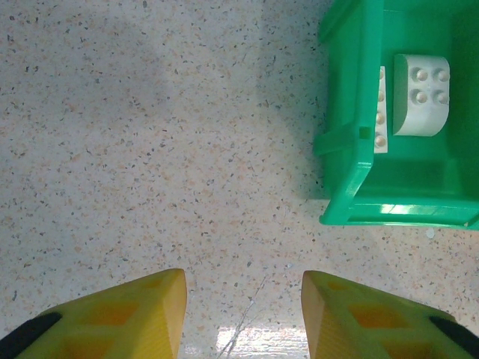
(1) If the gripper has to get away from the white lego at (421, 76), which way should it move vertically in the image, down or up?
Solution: down
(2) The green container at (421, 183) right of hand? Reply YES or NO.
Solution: YES
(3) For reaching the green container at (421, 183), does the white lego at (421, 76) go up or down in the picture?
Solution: down
